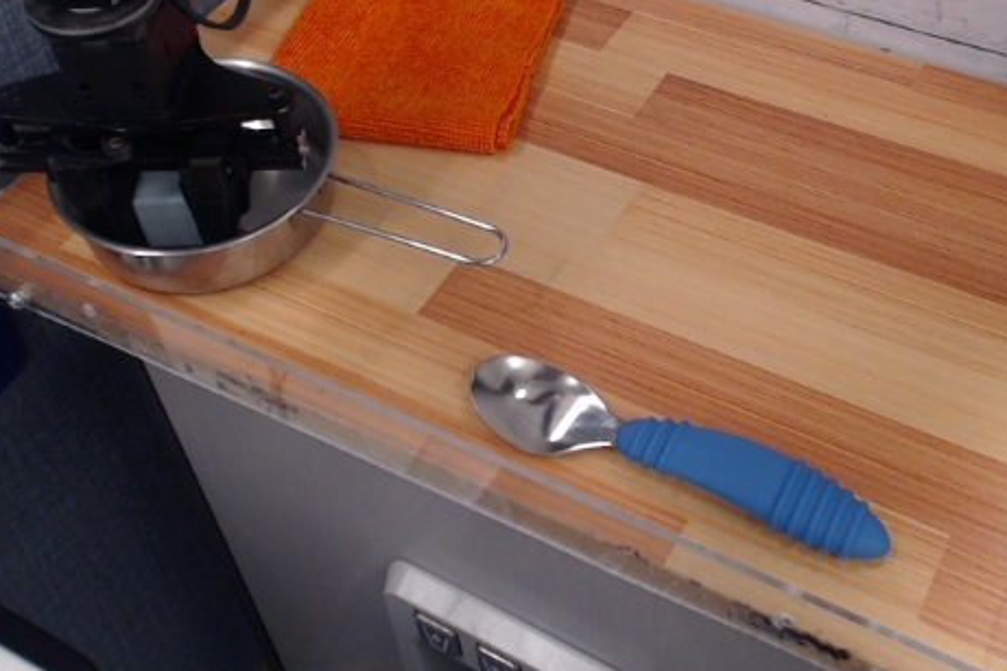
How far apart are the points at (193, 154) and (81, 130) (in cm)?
3.9
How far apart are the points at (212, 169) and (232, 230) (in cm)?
3.1
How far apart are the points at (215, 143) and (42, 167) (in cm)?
6.2
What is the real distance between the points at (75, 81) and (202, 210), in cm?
6.2
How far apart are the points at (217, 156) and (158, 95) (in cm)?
2.9
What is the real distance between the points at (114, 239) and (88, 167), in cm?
3.4
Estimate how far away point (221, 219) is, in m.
0.455
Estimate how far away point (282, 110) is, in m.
0.432
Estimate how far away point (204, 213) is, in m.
0.453
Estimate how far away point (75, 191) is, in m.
0.443
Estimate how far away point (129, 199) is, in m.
0.476
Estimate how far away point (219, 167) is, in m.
0.436
